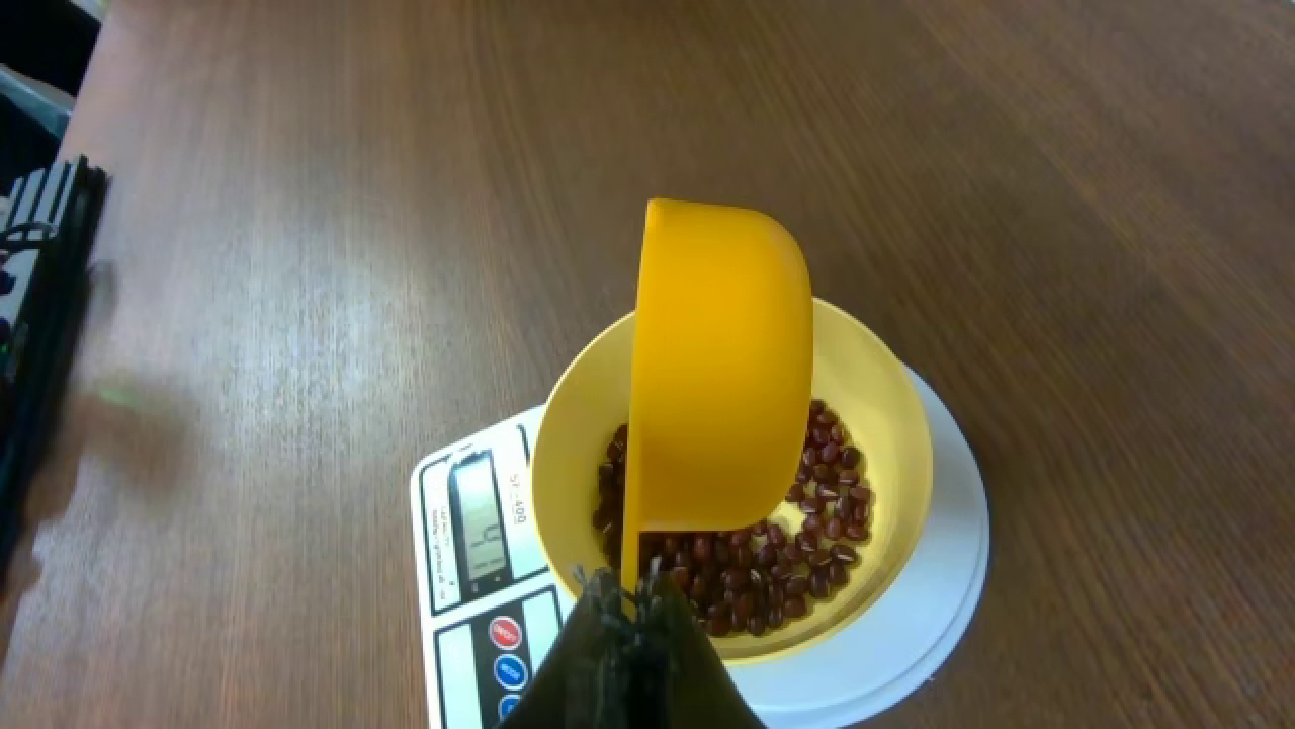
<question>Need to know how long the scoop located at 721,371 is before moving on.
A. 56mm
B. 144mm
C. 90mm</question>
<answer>A. 56mm</answer>
